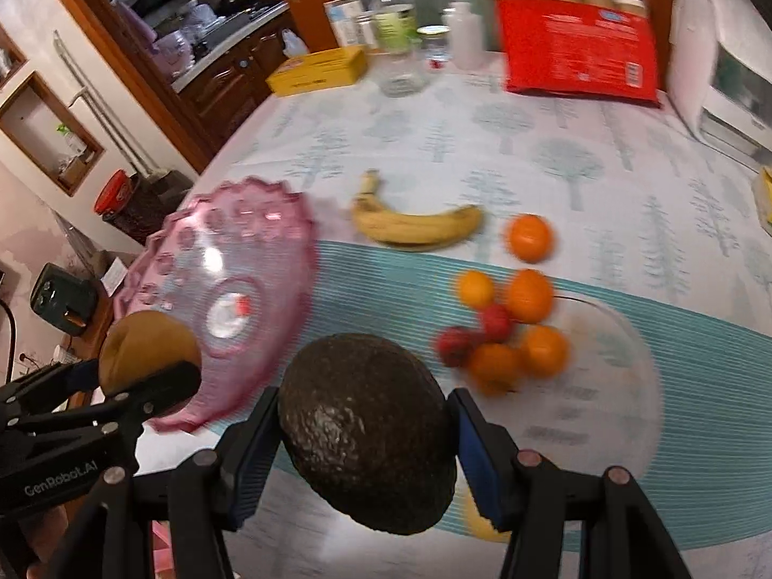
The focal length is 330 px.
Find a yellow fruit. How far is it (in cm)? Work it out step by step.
Location: (473, 287)
Opposite edges: (475, 270), (475, 309)
Size in the image = 309 - 270 = 39 px
Physical size: about 3.2 cm
Distance = focal length * physical size / size in the image = 330 * 3.2 / 39 = 27.1 cm
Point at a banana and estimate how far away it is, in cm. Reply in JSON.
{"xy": [402, 232], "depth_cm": 29.4}
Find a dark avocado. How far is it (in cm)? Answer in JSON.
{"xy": [363, 413], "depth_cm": 9.0}
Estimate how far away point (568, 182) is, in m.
0.30
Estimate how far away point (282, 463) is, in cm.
26.2
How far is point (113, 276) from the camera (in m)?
1.11
